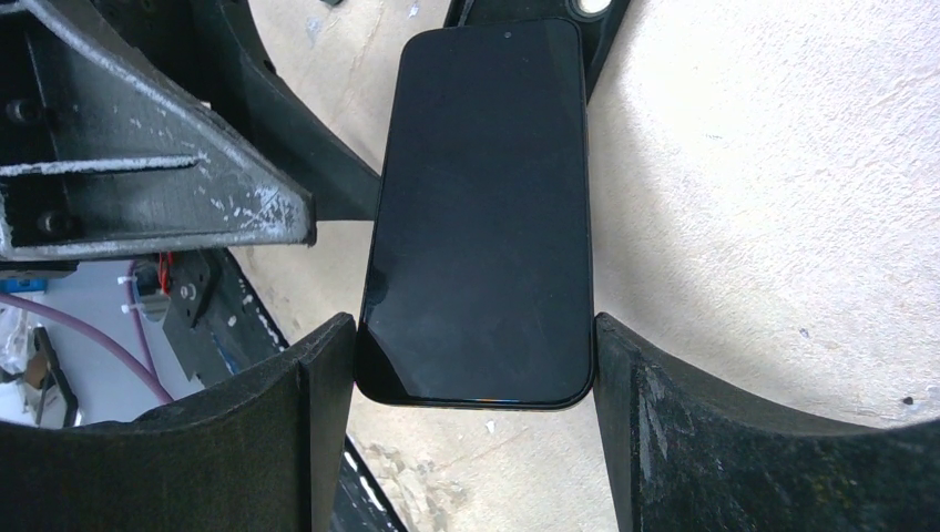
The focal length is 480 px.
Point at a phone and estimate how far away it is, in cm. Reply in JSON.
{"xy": [474, 338], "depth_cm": 13.7}
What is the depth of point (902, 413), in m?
0.142
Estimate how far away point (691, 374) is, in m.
0.095
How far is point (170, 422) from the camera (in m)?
0.067
